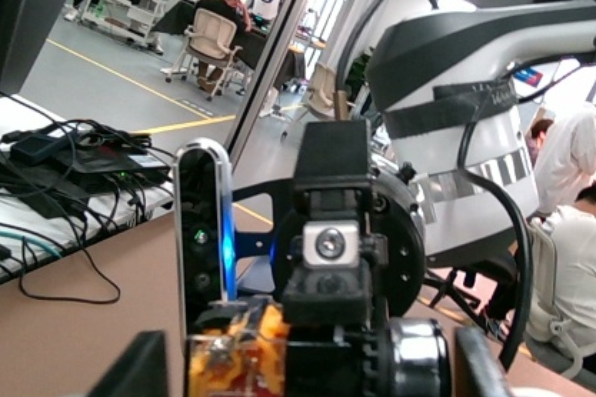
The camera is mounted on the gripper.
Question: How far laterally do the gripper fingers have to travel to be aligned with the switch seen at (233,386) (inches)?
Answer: From here, 0.8 in to the left.

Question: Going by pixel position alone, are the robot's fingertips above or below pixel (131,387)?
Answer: In the image, the robot's fingertips are above pixel (131,387).

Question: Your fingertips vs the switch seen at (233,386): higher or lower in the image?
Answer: The fingertips are higher in the image.

